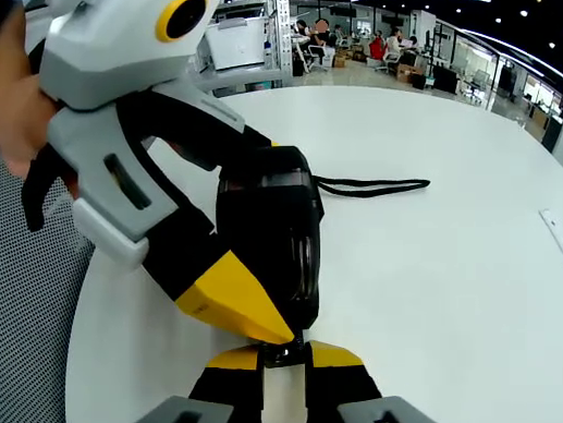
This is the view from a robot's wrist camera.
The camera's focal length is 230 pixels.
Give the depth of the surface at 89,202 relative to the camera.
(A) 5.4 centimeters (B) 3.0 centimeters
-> A
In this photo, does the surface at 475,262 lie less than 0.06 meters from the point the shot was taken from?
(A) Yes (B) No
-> B
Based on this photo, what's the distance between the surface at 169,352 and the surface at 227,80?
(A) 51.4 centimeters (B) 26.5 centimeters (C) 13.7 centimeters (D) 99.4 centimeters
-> D
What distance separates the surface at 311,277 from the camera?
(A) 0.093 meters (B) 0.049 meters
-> A
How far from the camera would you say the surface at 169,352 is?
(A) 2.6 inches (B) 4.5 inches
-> B
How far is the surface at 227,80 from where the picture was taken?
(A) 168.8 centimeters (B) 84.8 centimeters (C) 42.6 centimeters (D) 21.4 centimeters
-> B
